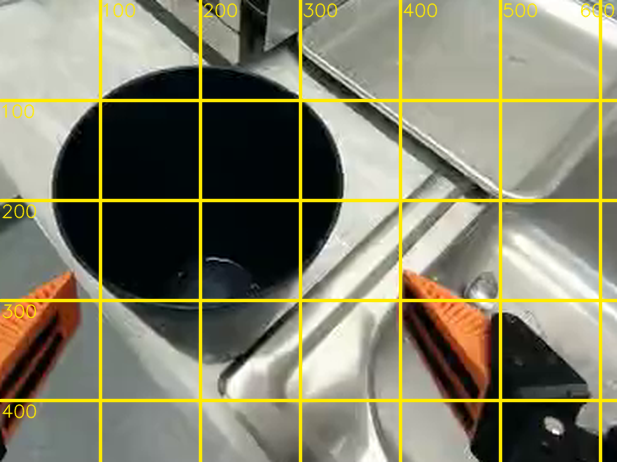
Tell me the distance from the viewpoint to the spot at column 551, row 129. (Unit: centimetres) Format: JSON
{"answer_cm": 37.8}
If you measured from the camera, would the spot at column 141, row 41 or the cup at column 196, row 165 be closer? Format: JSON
{"answer": "cup at column 196, row 165"}
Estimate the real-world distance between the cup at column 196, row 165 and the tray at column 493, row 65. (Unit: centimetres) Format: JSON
{"answer_cm": 33.4}
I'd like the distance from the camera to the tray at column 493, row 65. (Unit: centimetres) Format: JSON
{"answer_cm": 41.1}
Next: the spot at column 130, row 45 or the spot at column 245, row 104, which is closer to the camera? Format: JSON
{"answer": "spot at column 245, row 104"}
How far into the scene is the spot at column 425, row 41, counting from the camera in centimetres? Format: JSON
{"answer_cm": 41.2}
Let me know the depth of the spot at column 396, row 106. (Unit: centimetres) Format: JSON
{"answer_cm": 36.7}
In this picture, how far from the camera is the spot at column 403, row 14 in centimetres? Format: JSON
{"answer_cm": 42.3}
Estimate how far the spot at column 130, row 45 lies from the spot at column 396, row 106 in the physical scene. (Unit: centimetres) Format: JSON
{"answer_cm": 26.2}
